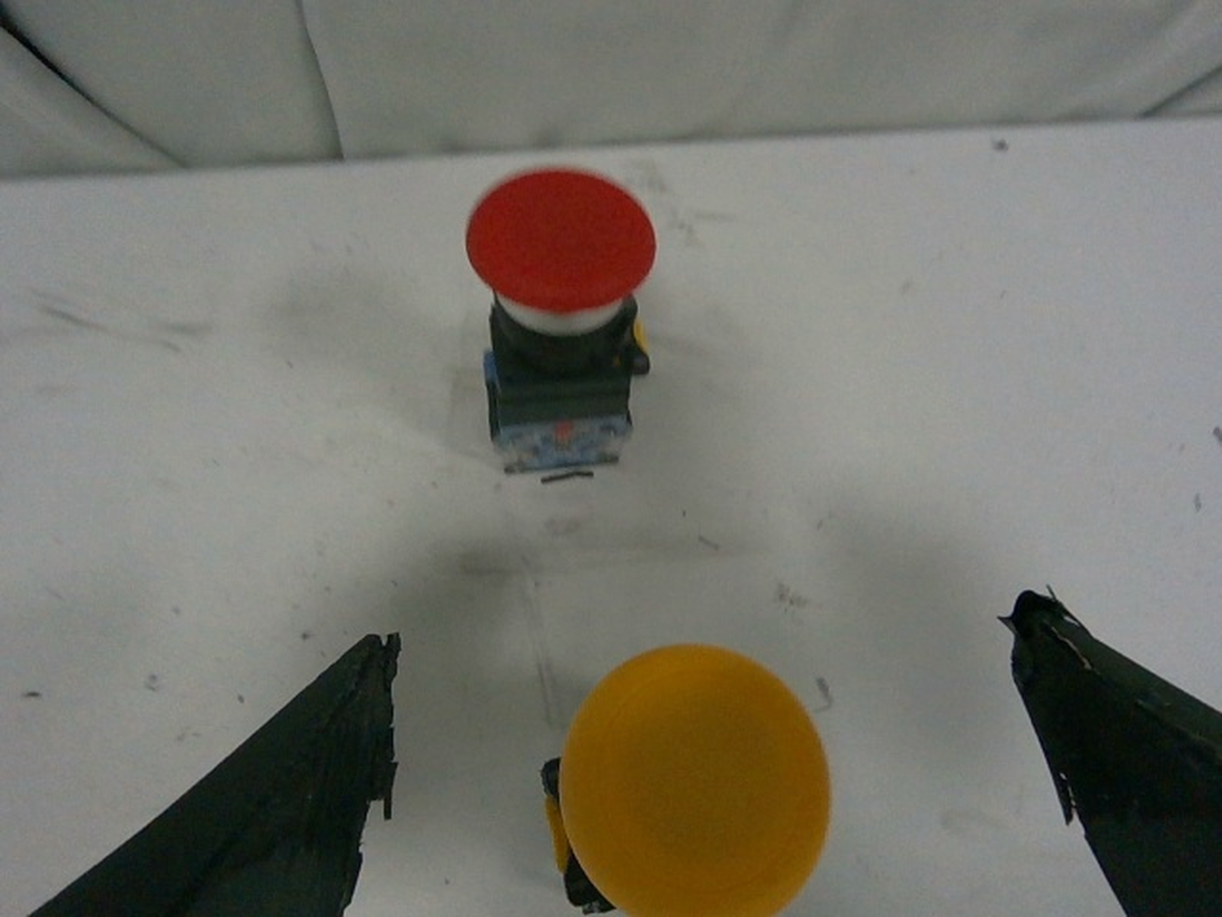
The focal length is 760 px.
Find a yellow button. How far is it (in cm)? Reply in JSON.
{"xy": [694, 765], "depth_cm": 10.4}
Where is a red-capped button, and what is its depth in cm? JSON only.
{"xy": [562, 243], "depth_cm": 15.4}
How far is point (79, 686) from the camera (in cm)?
17.5
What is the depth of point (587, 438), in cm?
20.1
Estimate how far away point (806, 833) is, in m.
0.10
